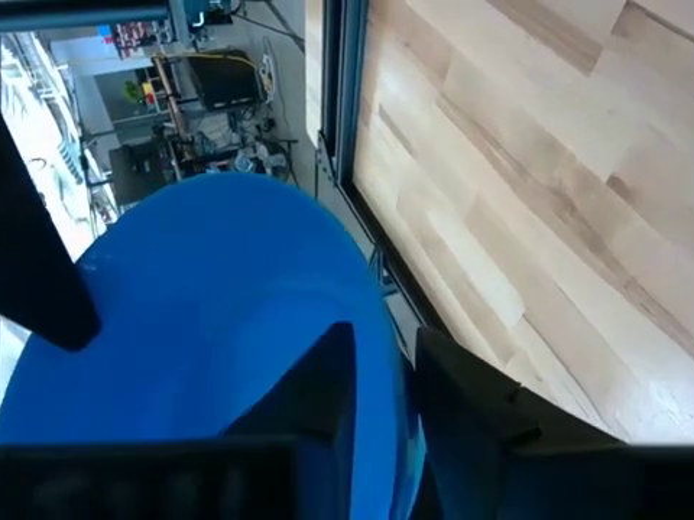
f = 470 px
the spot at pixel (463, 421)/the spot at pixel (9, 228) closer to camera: spot at pixel (463, 421)
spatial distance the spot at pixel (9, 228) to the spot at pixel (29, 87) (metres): 4.38
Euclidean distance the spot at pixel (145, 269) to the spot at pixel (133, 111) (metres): 4.62
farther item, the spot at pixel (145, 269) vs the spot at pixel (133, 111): spot at pixel (133, 111)
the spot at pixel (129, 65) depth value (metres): 3.91
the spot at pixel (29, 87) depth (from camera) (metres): 3.57
